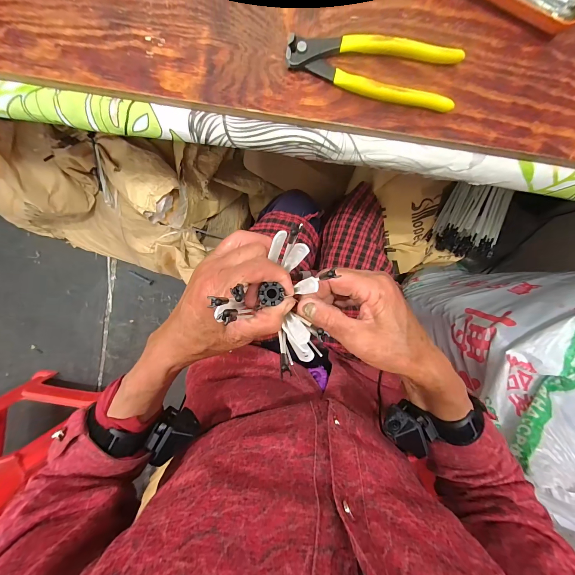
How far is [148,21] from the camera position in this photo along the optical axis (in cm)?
27.1

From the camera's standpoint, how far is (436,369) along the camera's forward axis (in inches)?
9.15

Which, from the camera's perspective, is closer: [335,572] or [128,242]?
[335,572]

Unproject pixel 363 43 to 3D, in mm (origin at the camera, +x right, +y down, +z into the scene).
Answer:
(73, -232, 261)

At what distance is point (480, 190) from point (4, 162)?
2.980 ft

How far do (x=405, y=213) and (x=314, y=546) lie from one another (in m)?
0.585

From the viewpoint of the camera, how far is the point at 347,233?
0.529 meters

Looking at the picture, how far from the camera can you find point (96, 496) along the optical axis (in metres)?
0.238

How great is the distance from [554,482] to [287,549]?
0.476 metres

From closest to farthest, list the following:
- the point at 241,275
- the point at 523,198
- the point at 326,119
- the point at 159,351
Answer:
the point at 241,275
the point at 159,351
the point at 326,119
the point at 523,198

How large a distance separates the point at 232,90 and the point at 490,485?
475 mm

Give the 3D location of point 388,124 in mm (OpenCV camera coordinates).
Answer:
(102, -164, 276)

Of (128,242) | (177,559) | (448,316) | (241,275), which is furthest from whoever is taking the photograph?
(128,242)

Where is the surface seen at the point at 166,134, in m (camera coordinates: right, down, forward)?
(-0.135, -0.170, 0.305)

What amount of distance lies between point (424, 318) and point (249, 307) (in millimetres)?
609

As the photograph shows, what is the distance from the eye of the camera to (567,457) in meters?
0.427

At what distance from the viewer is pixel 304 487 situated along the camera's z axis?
0.646 ft

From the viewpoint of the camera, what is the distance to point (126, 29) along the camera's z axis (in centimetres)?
27.1

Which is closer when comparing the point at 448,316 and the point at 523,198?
the point at 448,316

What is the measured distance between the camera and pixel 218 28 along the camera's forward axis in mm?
271

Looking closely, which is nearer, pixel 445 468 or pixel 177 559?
pixel 177 559

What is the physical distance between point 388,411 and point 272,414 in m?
0.124

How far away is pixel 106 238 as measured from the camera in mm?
785
